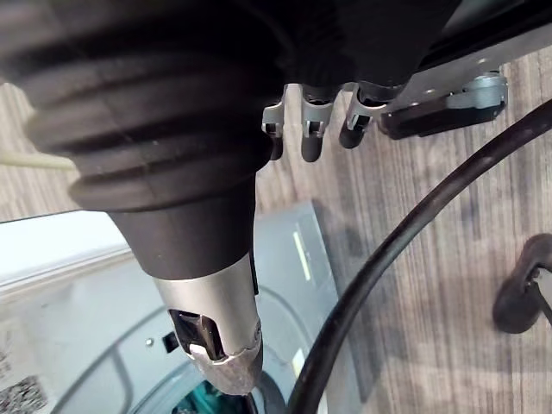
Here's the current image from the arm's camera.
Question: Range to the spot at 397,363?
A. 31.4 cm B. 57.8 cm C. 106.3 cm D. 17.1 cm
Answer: B

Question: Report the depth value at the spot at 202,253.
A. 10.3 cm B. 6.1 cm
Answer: B

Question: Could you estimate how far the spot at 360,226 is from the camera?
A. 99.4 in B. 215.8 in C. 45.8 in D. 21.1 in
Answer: D

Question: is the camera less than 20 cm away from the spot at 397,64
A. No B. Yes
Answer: B

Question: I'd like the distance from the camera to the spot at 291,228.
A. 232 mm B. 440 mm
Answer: B

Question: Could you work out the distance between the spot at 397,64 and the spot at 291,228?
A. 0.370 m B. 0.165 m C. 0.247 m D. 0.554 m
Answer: A

